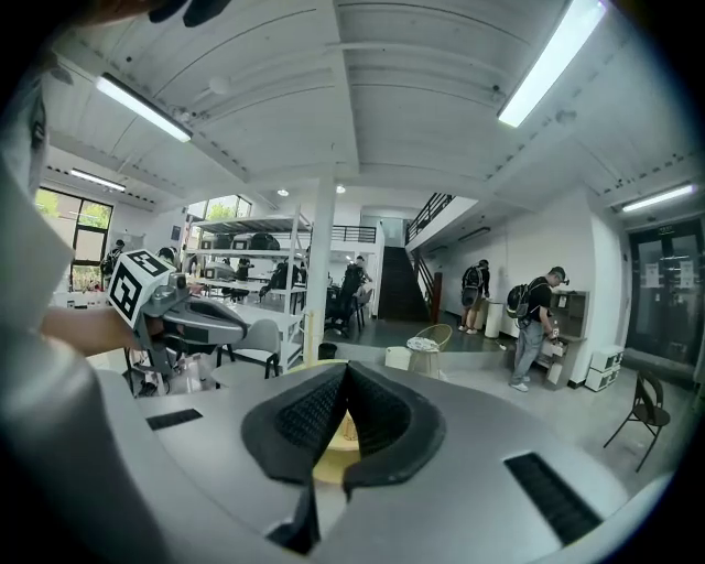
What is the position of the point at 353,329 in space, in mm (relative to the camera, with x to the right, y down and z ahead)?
(37, 947, 2939)

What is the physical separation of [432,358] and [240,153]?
3.986 metres

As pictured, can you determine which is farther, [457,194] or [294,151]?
[457,194]

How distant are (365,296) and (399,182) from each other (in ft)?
6.455

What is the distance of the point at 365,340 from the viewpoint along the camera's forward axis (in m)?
2.469

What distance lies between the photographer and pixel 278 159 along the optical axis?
6.715 ft

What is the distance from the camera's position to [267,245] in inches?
76.14

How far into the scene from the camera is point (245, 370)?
3.510 feet

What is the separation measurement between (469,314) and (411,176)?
127.66 inches

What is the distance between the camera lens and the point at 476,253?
3.855 metres

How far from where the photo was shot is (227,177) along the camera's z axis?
89.04 inches

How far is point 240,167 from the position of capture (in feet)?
6.897

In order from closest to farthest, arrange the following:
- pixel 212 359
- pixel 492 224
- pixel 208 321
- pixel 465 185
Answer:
pixel 208 321 < pixel 212 359 < pixel 465 185 < pixel 492 224

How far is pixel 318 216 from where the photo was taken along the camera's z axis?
7.257 ft

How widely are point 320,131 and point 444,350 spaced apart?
337.5 cm

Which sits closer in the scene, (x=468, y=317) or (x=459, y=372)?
(x=459, y=372)

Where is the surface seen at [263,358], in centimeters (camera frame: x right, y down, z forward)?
(-110.3, 102.3, 184.3)

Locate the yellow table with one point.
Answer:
[328,462]
